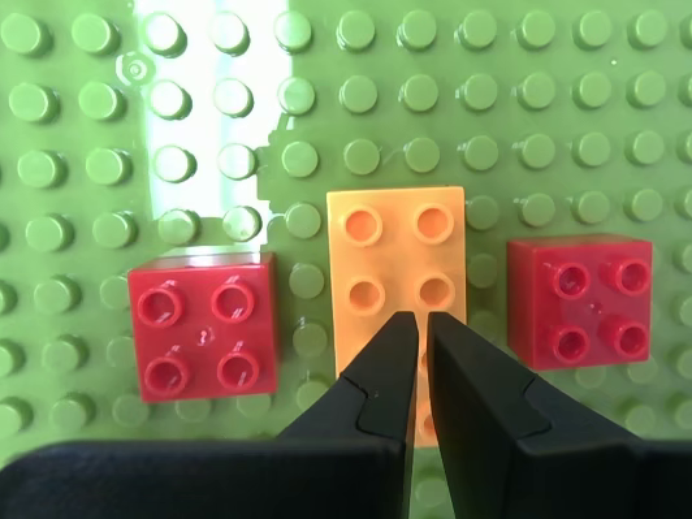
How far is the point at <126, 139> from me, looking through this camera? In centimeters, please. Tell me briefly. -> Estimated at 13.6 cm.
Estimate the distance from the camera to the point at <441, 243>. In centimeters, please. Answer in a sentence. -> It's roughly 12.2 cm from the lens.
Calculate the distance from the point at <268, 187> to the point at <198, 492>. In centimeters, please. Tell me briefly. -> About 10.9 cm apart.
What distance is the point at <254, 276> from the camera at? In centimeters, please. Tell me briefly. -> 12.4 cm from the camera.
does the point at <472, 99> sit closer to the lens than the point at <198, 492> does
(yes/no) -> no
